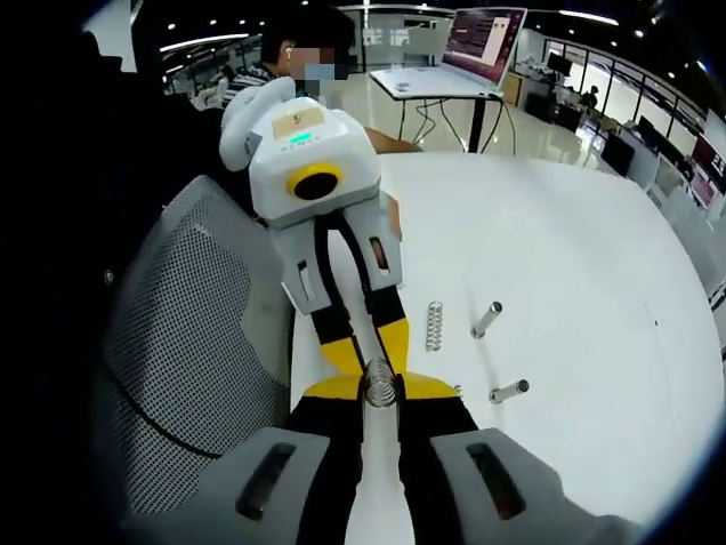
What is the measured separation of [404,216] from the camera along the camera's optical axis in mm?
357

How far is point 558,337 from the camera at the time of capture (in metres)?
0.21

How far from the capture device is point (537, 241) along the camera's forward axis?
0.30m

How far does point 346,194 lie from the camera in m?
0.13

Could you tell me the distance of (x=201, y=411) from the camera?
0.458ft

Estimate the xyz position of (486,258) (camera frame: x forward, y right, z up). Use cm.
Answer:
(29.4, 16.6, 1.8)

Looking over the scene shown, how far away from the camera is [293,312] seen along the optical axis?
29.8cm

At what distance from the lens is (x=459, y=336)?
23.7cm

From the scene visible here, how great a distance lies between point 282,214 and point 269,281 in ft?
0.57

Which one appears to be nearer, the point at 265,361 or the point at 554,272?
the point at 265,361

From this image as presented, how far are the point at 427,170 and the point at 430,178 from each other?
0.03 metres

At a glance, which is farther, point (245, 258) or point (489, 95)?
point (489, 95)

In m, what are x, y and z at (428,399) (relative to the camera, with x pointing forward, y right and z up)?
(0.081, 0.025, -0.048)

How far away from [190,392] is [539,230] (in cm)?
49.2

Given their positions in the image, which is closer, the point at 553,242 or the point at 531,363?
the point at 531,363

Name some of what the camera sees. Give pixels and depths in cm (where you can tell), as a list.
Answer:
- spring (382, 391): 11.3 cm
- grey mesh chair (193, 343)

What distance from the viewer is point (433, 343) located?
23.3cm

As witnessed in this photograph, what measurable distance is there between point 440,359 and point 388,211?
0.16m
